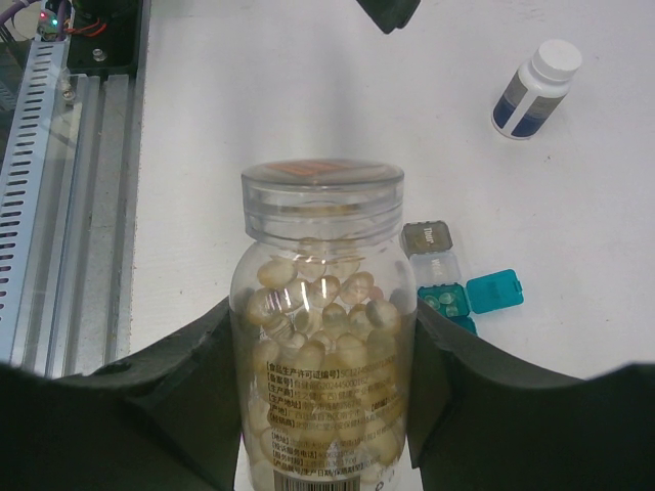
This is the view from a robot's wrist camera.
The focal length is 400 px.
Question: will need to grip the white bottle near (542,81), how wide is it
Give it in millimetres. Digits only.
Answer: 49

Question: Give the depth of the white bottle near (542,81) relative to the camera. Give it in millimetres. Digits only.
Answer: 353

